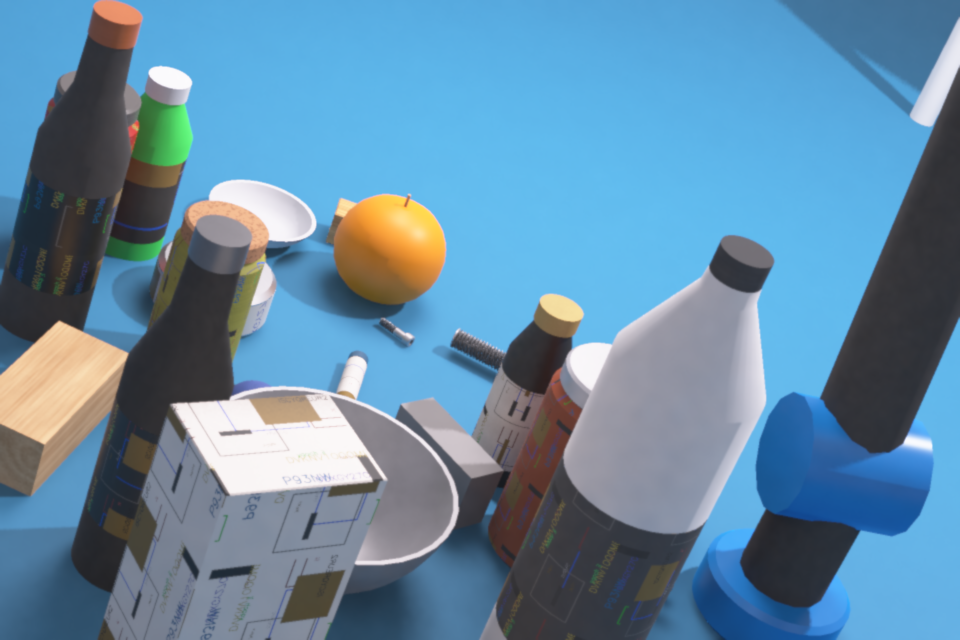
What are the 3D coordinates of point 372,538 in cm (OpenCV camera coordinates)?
(-6.7, 13.6, 117.5)

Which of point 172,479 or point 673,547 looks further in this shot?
point 673,547

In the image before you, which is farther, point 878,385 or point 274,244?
point 274,244

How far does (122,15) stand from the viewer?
1.147 m

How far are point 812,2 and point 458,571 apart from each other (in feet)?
4.455

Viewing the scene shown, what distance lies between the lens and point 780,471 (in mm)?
1179

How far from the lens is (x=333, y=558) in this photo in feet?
3.143

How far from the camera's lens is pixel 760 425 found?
1.461 meters

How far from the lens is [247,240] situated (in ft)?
3.211

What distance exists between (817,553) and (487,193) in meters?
0.548

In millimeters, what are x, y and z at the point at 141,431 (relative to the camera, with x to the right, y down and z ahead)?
(-181, 60, 1013)

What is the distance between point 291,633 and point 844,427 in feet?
1.243

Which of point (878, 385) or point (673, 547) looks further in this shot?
point (878, 385)

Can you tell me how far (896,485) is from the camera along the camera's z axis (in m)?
1.160

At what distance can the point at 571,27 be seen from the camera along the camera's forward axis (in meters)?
2.015

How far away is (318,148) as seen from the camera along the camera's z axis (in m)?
1.596

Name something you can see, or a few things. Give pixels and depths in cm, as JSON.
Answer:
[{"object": "bottle", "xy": [644, 462], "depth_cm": 99.7}, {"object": "block", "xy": [53, 403], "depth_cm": 112.7}]

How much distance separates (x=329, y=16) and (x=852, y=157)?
569mm
